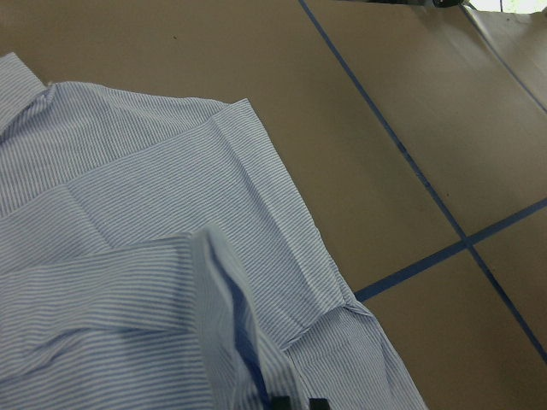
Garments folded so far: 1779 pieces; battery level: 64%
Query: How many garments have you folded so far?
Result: I have folded 1779 pieces so far.
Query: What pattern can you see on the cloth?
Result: Fine, narrow stripes
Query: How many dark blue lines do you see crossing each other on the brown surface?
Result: Two
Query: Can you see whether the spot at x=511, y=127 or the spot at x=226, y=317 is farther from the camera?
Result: the spot at x=511, y=127
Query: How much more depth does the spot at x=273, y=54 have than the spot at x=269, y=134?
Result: ~7.1 centimeters
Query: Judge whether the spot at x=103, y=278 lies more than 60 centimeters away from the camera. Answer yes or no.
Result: no
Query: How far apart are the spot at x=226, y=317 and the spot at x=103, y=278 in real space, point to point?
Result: ~9.9 centimeters
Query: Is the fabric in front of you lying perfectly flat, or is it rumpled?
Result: Rumpled, with folds
